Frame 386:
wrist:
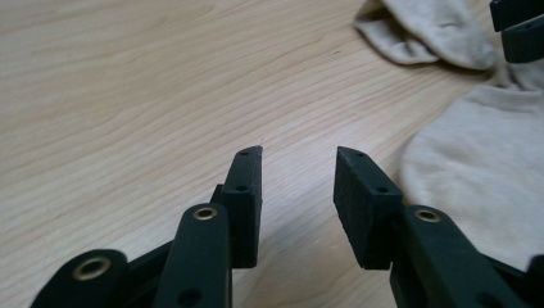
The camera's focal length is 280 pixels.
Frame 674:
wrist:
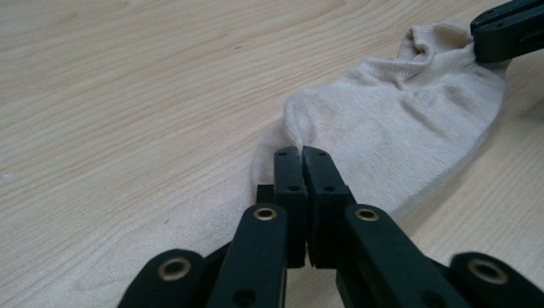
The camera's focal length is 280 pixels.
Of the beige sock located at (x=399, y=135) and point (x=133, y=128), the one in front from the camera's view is the beige sock located at (x=399, y=135).
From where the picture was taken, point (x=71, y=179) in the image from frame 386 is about 13.7 centimetres away.
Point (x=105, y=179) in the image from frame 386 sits 13.8 centimetres from the camera.
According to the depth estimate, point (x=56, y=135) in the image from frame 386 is 15.4 centimetres from the camera.
